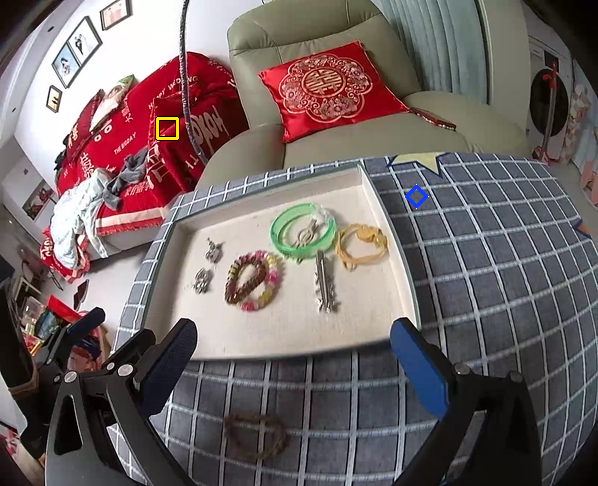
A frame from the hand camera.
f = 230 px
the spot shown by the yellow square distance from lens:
0.777 m
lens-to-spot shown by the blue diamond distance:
0.250 m
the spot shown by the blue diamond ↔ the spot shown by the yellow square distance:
0.993 m
